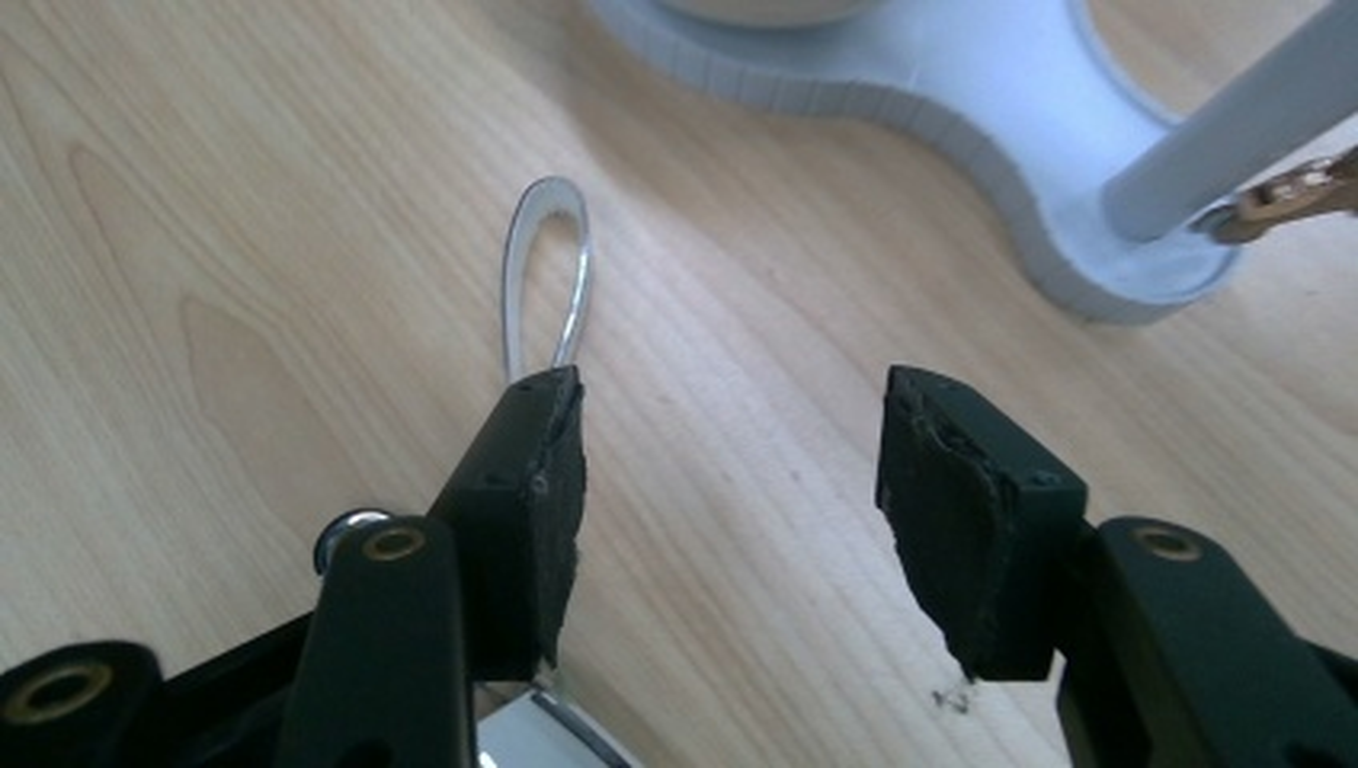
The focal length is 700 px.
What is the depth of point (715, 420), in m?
0.181
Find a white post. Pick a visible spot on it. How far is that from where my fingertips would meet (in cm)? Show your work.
Where the fingertips would meet: pixel (732, 424), depth ≈ 11.2 cm
White post: pixel (1295, 94), depth ≈ 13.4 cm
Forward = object depth - fingertip depth = 13.4 - 11.2 = 2.2 cm
Right of the fingertips ≈ 11.1 cm
Down from the fingertips ≈ -6.2 cm
Total distance = √(forward² + right² + down²) = √(2.2² + 11.1² + (-6.2)²) = 12.9 cm
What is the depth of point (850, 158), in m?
0.200
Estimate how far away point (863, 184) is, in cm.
19.9
